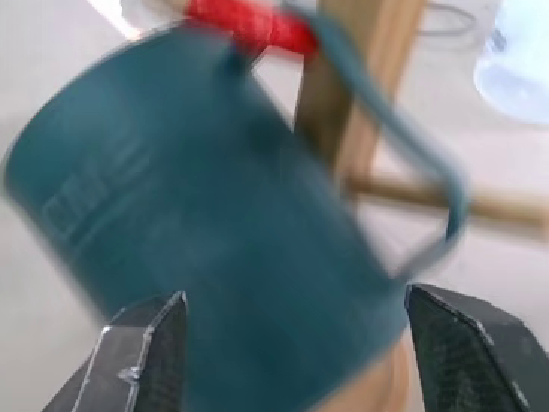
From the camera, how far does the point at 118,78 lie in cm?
14.8

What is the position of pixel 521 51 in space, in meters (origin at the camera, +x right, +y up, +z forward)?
(0.169, 0.105, 0.420)

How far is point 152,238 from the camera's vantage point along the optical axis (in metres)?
0.146

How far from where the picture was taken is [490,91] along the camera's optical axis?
0.426 meters

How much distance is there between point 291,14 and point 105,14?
33.0 cm

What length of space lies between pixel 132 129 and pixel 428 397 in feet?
0.310

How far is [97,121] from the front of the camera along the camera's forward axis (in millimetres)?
148

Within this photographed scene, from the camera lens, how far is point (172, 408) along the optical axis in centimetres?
8.0

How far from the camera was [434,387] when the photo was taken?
0.087 m

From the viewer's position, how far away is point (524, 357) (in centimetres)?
7.0

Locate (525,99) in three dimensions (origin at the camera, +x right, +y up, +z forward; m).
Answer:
(0.170, 0.072, 0.414)

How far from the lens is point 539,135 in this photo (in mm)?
401
